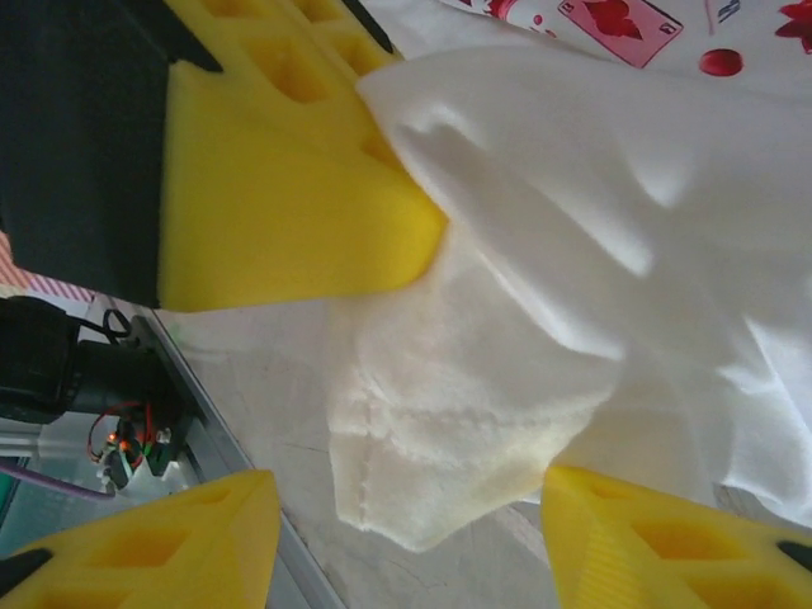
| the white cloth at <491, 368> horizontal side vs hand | right |
